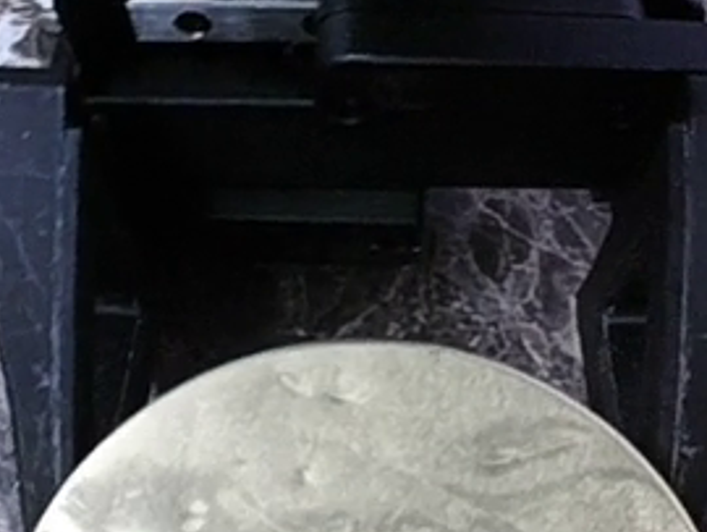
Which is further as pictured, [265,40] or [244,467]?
[265,40]

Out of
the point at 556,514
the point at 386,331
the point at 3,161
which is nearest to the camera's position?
the point at 556,514

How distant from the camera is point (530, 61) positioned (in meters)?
0.118

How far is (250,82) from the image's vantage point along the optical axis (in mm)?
136

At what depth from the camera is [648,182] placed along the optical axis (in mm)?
130

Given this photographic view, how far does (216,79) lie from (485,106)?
0.138ft

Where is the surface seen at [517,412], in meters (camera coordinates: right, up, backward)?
(0.018, -0.017, -0.100)

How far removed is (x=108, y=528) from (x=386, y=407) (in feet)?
0.111

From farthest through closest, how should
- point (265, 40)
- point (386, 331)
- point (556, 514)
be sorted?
point (386, 331) → point (265, 40) → point (556, 514)

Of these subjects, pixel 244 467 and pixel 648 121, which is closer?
pixel 244 467

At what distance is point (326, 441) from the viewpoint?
0.099 m

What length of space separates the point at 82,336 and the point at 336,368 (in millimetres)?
38

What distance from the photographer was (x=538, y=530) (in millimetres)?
95

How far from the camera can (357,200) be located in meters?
0.164

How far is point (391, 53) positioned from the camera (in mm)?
119

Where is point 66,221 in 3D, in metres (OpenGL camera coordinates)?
(-0.038, 0.005, -0.116)

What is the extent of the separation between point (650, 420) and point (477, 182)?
5.3cm

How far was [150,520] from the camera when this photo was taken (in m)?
0.095

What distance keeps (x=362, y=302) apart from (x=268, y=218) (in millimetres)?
37

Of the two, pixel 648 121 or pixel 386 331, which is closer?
pixel 648 121

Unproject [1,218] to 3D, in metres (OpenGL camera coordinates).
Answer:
(-0.048, 0.006, -0.115)

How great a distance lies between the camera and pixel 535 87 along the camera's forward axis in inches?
4.84
